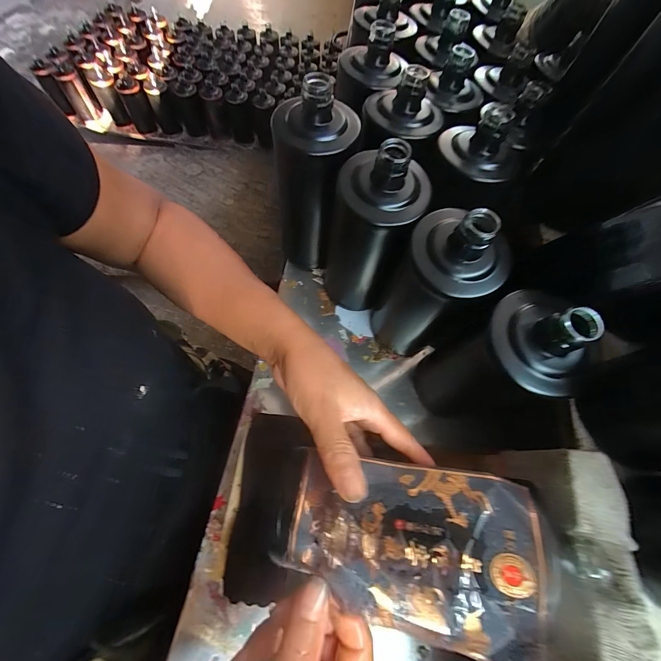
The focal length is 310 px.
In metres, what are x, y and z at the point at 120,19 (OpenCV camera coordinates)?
(-0.804, -1.191, 1.182)

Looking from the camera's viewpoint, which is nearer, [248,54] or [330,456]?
[330,456]

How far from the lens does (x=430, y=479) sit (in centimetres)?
19.6

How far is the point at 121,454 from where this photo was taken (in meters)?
0.194

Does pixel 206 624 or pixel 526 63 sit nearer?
pixel 206 624

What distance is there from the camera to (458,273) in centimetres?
22.9

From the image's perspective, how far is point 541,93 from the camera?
28.6cm

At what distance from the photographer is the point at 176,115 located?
1.156 m

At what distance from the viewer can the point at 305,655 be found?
0.152 metres

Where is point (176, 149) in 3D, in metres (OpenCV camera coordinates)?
(-0.588, -0.691, 1.180)

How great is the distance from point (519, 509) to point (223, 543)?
222mm

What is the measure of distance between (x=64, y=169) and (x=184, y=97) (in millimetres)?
1185

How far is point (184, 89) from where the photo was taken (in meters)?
1.054

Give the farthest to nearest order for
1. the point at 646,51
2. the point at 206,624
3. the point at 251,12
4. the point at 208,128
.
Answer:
the point at 251,12, the point at 208,128, the point at 206,624, the point at 646,51

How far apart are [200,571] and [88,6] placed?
2.650 meters

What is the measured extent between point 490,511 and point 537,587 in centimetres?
3.6

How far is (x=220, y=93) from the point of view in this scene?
1058mm

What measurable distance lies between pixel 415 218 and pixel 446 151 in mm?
85

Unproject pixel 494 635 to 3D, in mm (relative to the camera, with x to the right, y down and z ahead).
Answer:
(84, 156, 158)

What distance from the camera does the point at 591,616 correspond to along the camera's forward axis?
0.167 metres

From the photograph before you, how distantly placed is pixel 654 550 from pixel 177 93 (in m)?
1.492

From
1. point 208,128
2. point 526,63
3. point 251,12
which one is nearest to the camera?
point 526,63

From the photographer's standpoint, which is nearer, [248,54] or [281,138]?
[281,138]
